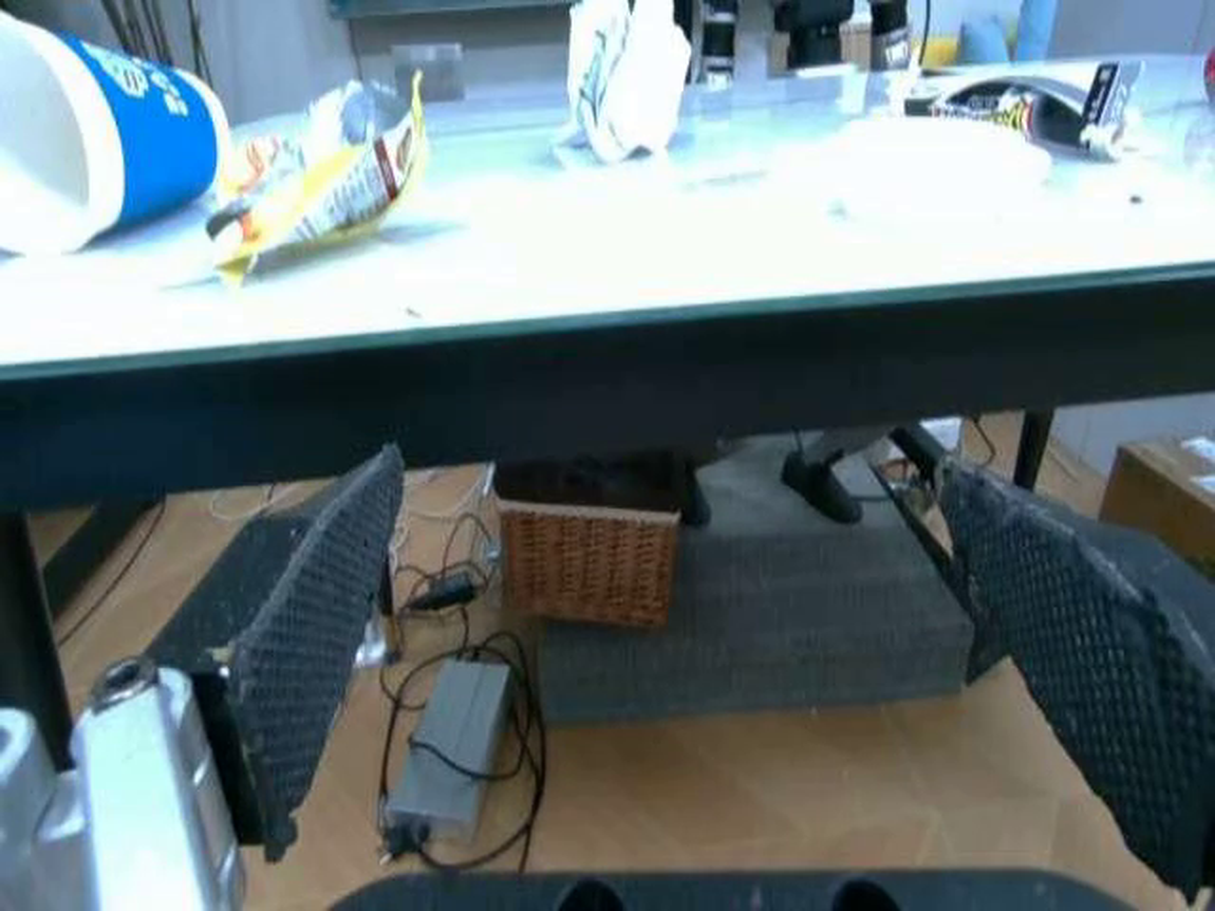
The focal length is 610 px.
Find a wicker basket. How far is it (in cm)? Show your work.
Pixel: (597, 564)
Edge pixels: (503, 556), (673, 571)
Apparent span = sqrt((673 - 503)^2 + (571 - 556)^2) = 171 px
Real span: about 29.1 cm
Distance from the camera = focal length * real span / apparent span = 610 * 29.1 / 171 = 103.8 cm
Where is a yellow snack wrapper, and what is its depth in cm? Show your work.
Pixel: (323, 190)
Edge pixels: (214, 213), (424, 134)
Apparent span = sqrt((424 - 214)^2 + (213 - 134)^2) = 224 px
Real span: about 8.8 cm
Distance from the camera = focal length * real span / apparent span = 610 * 8.8 / 224 = 24.0 cm
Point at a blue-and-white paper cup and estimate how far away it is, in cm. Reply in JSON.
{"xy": [111, 137], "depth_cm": 29.2}
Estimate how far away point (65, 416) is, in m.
0.20
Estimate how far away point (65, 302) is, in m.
0.24
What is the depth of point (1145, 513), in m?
1.25
